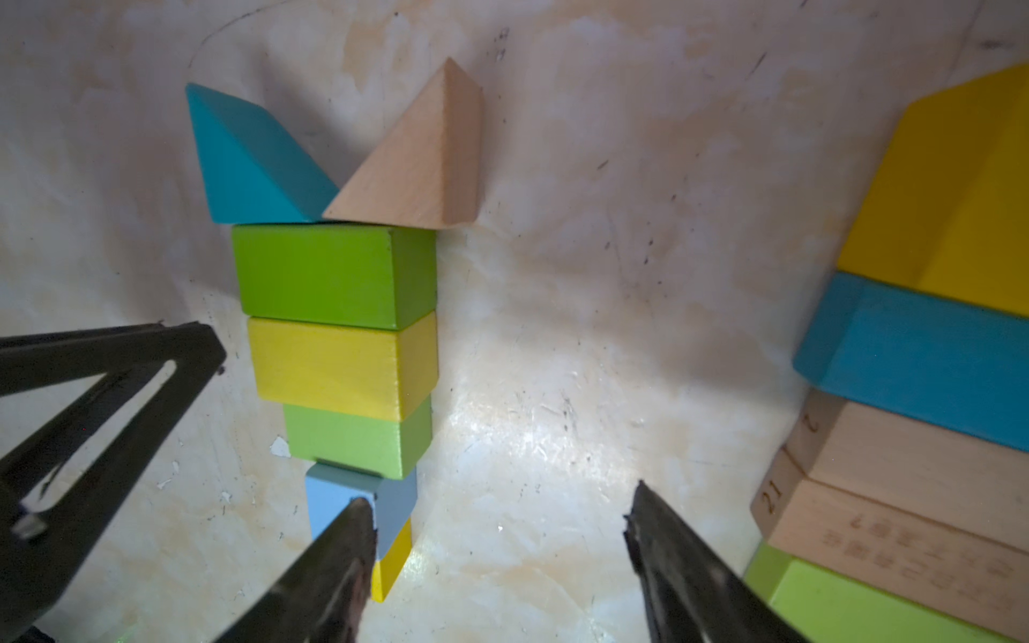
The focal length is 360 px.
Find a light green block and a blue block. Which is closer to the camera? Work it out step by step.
Light green block: at (380, 447), depth ≈ 12.9 cm
Blue block: at (919, 356), depth ≈ 9.0 cm
Comparison: 9.0 < 12.9
Closer to the camera: blue block
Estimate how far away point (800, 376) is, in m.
0.11
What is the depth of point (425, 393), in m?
0.13
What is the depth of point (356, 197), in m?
0.11
